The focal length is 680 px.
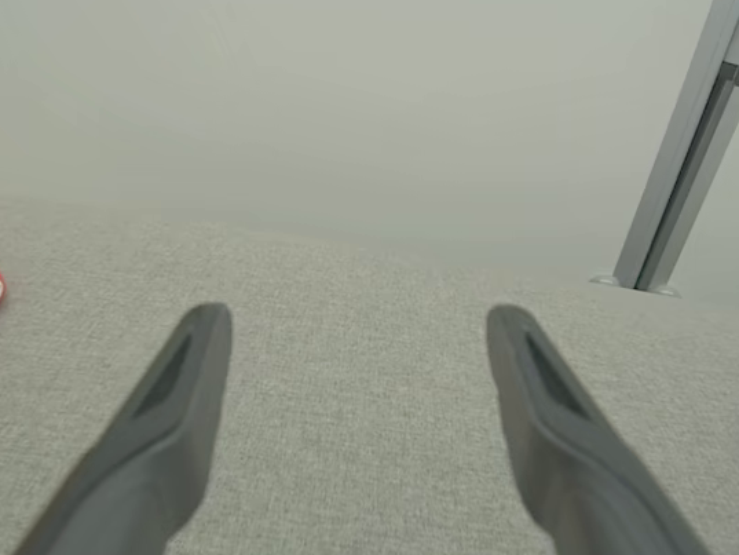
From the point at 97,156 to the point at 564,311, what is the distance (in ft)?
1.924

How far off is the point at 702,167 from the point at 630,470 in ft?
2.382

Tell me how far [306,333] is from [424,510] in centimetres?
12.1

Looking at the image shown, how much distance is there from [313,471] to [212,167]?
56.2cm

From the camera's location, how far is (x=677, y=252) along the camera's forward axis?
0.752 meters

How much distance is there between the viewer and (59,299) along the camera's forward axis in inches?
13.63

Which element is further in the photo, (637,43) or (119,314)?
(637,43)

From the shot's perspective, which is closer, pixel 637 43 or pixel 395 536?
pixel 395 536

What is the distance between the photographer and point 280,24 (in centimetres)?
68.3

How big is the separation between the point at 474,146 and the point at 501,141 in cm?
2.9

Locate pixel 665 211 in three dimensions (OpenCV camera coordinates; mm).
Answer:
(326, -73, 741)

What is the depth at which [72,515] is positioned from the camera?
6.8 cm

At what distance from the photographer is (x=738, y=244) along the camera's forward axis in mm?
739

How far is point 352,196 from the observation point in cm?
75.9

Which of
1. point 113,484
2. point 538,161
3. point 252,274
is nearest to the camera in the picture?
point 113,484

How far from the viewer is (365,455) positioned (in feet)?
0.886

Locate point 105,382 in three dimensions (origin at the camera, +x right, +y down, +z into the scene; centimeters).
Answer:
(-11.2, 4.5, 28.9)

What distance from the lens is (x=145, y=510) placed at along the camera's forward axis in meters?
0.072

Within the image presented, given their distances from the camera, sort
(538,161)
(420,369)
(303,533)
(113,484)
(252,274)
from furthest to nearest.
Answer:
(538,161) > (252,274) > (420,369) > (303,533) > (113,484)

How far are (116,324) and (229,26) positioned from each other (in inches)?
17.95

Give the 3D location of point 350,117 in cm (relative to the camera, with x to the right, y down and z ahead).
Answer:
(-2.0, -16.9, 72.0)

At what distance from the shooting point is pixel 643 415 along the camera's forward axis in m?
0.315
